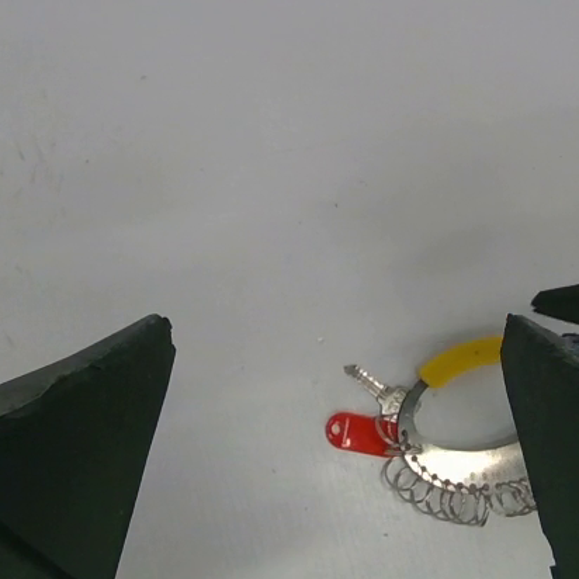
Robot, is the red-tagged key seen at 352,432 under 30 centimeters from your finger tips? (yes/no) Yes.
